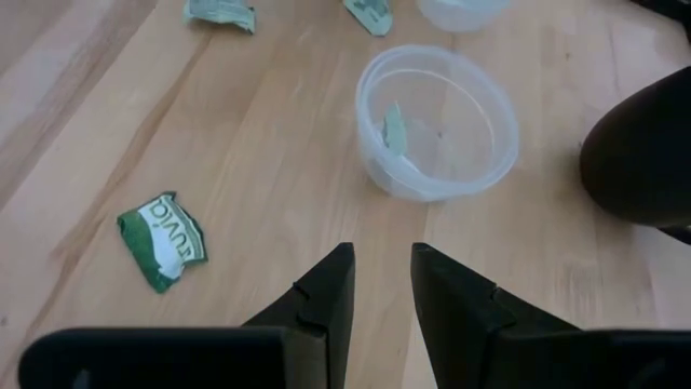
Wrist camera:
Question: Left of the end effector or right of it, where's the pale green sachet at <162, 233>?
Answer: left

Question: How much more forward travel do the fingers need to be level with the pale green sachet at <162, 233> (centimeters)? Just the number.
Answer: 7.8

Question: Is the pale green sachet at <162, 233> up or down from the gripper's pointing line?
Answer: down

